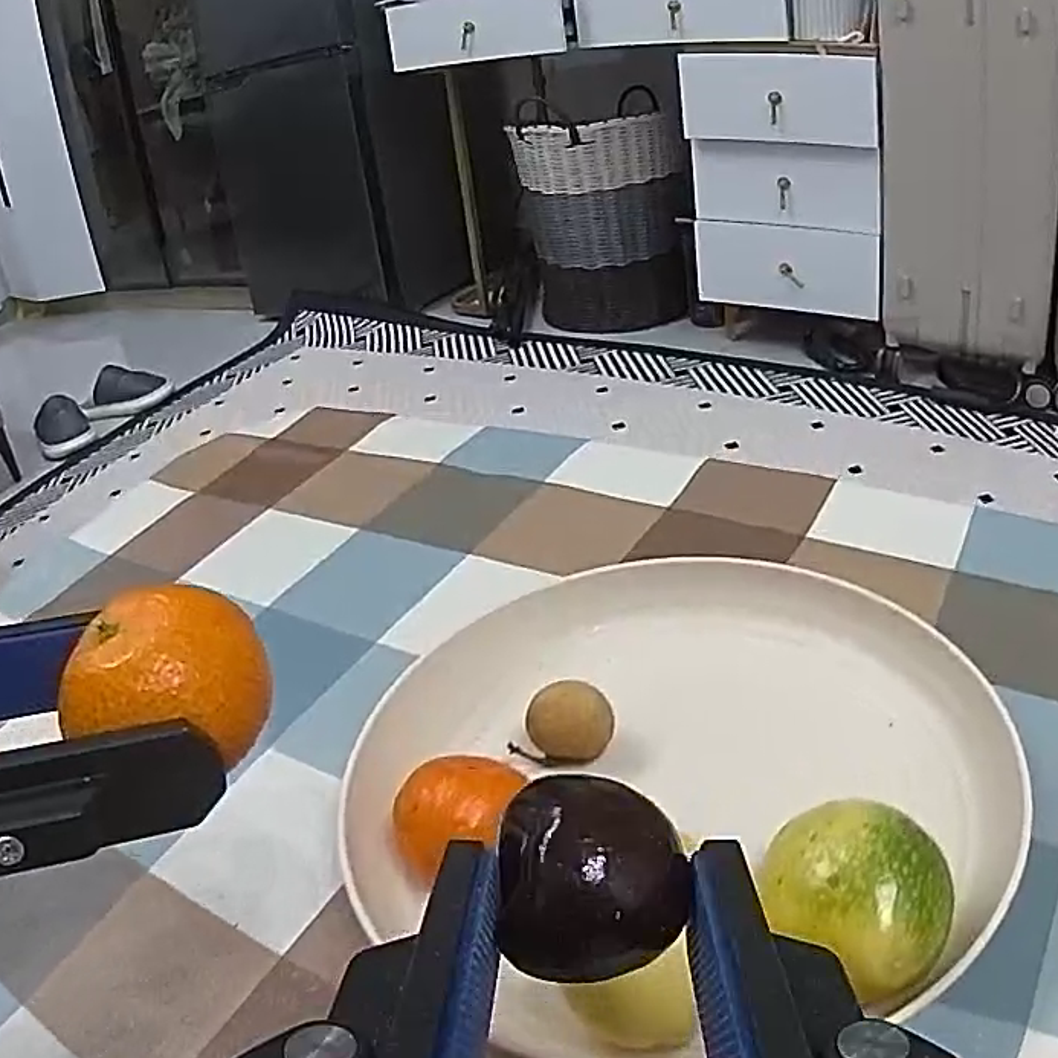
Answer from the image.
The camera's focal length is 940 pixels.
Planning a pinch grasp on the dark fruit located at column 591, row 857: how wide is it?
(1) 4.2 cm (2) 2.3 cm
(2)
distance the cream plate located at column 770, row 692 and the dark fruit located at column 591, row 857
(1) 23.1 cm (2) 39.3 cm
(1)
What's the z-distance of the dark fruit located at column 591, row 857 from the camera?
(1) 5.6 cm (2) 39.4 cm (3) 20.6 cm (4) 10.8 cm
(4)
